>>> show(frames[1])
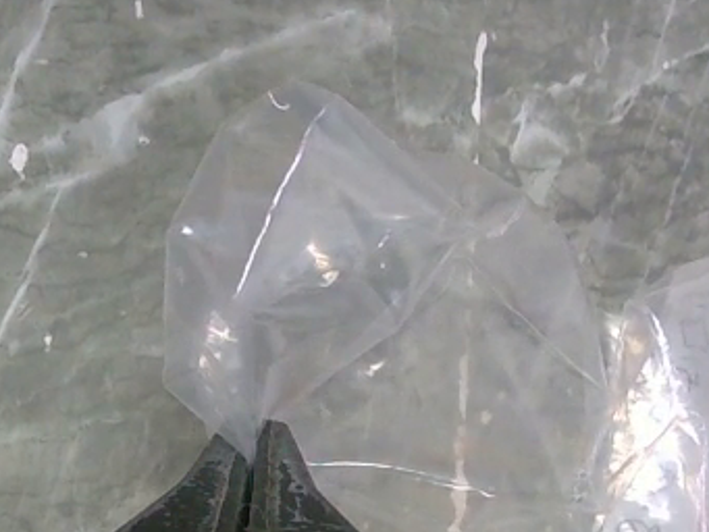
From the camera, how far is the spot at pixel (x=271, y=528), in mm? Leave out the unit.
89
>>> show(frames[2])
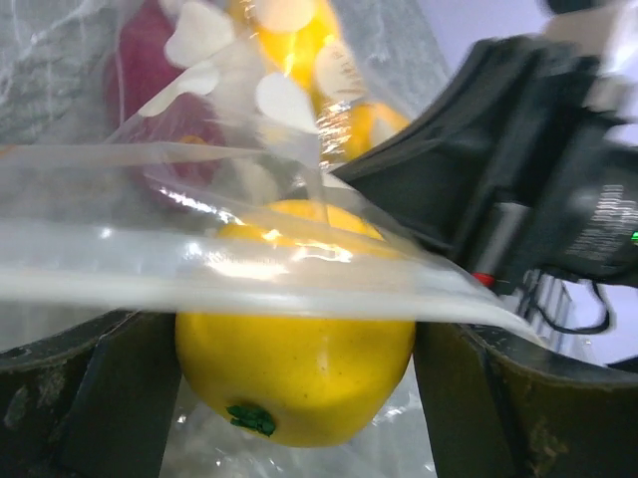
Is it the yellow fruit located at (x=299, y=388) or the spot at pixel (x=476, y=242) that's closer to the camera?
yellow fruit located at (x=299, y=388)
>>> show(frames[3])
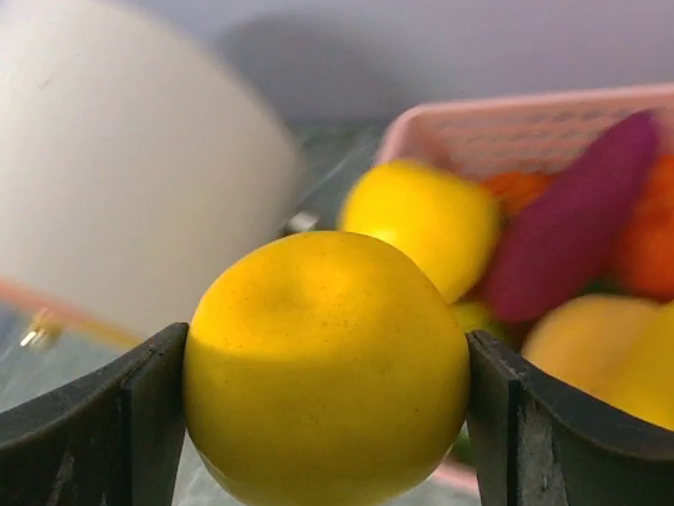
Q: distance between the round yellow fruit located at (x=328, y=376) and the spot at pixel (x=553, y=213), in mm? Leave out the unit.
178
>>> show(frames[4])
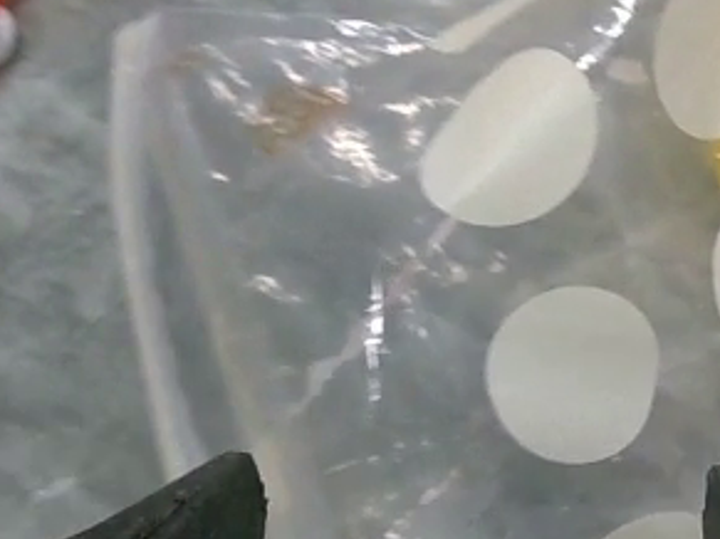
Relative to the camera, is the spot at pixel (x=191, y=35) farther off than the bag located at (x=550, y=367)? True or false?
True.
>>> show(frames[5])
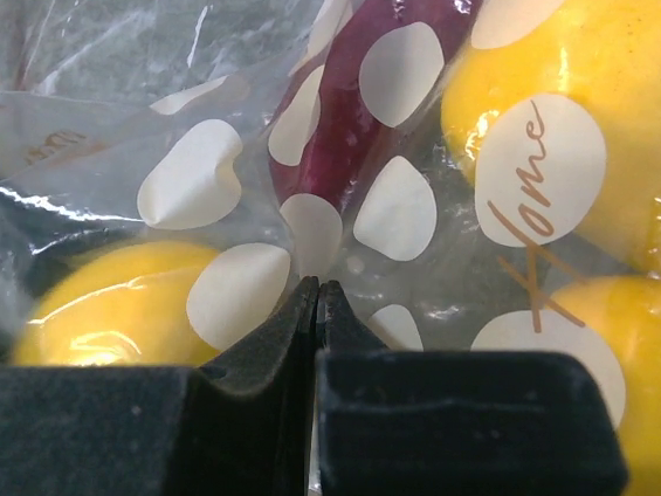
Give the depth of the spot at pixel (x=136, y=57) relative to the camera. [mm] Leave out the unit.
244
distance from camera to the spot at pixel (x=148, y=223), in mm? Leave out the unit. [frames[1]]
210
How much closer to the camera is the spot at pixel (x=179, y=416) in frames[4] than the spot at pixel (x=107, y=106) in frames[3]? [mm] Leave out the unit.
71
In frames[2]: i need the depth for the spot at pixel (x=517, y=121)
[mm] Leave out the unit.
130
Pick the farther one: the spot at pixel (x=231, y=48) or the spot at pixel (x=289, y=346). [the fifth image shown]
spot at pixel (x=231, y=48)
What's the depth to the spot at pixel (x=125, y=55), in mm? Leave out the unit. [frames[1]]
213
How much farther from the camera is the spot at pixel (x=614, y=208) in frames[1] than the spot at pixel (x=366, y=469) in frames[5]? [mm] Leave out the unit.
259
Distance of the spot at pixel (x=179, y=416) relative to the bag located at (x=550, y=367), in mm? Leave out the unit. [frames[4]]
85
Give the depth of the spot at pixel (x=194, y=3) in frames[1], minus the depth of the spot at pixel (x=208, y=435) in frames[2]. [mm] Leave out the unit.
60
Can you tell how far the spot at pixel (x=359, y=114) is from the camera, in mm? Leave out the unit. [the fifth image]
147
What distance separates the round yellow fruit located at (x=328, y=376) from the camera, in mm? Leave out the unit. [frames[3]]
109
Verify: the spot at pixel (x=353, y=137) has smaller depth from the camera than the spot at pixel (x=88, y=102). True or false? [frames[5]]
True.
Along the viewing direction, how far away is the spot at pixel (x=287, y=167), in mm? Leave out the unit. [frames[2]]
129
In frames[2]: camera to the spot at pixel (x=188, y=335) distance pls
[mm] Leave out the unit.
112
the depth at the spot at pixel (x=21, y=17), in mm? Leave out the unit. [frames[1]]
201
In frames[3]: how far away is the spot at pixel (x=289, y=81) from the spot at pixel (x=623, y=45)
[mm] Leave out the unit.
277
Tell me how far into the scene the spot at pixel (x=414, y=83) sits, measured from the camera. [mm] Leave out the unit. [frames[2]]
439
